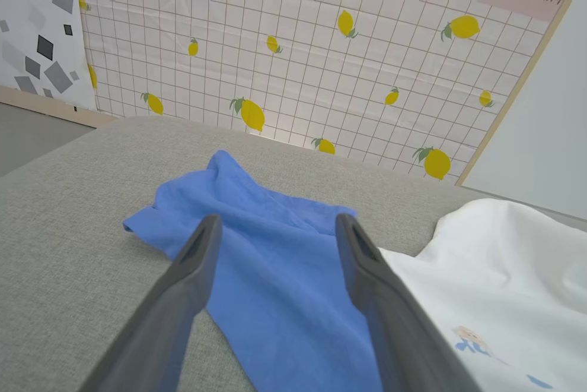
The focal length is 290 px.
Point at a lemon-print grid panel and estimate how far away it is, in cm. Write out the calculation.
Location: (303, 72)
Opposite edges: (81, 15), (509, 101)
Size in pixels = √((509 − 81)² + (101 − 15)²) = 437 px
True size ≈ 124.0 cm
Distance = focal length × true size ÷ size in pixels = 290 × 124.0 ÷ 437 = 82.3 cm
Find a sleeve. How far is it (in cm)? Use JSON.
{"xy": [267, 237], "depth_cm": 21.3}
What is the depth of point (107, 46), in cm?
88.5
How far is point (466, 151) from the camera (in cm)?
82.8
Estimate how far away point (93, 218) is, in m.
0.232
